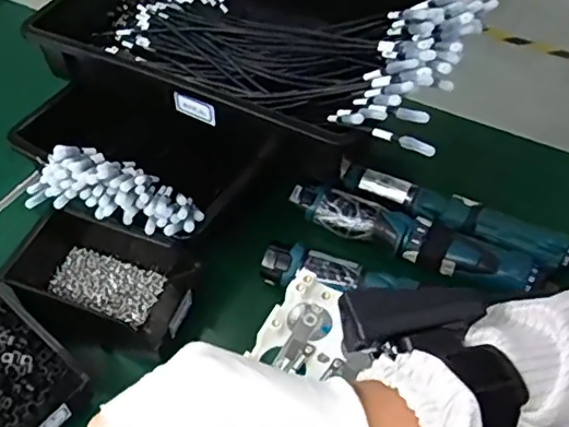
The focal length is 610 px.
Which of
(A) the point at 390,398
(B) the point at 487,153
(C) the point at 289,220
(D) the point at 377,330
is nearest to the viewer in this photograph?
(A) the point at 390,398

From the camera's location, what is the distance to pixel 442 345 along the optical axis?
1.058ft

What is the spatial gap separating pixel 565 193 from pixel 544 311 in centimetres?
50.5

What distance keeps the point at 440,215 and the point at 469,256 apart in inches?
2.00

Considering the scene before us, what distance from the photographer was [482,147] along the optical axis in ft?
2.622

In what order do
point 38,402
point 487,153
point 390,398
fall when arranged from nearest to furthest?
point 390,398, point 38,402, point 487,153

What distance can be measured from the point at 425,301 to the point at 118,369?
37.0 cm

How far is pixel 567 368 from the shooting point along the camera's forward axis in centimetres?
30.0

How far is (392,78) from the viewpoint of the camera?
0.581 metres

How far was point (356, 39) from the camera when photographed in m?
0.657

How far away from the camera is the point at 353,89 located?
0.609 m

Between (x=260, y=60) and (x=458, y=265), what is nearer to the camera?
(x=458, y=265)

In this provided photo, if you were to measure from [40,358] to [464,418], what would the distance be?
43.8cm

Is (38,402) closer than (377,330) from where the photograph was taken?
No

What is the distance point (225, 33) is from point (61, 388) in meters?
0.455

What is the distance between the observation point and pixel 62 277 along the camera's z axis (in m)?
0.639

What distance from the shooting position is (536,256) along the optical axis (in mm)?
634

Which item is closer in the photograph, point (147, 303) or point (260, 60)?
point (147, 303)

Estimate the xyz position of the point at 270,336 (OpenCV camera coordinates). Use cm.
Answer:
(-1.2, 8.6, 44.1)

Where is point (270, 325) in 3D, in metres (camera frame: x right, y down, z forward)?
(-0.012, 0.079, 0.440)

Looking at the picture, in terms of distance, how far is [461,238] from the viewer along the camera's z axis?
2.121ft

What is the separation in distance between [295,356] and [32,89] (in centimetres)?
81.7

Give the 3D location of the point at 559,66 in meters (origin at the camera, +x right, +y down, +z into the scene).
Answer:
(0.921, -0.507, 2.175)
